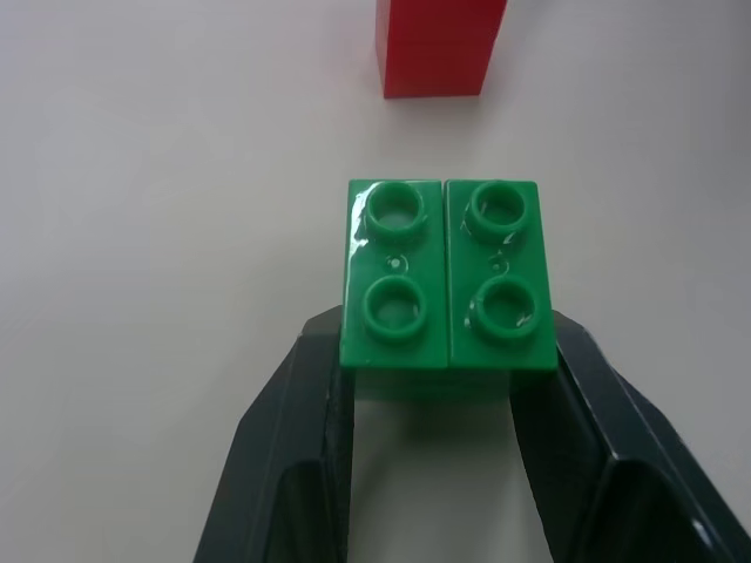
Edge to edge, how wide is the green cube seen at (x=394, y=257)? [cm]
1.6
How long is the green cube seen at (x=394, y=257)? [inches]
1.2
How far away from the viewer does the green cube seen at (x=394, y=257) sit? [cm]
7.5
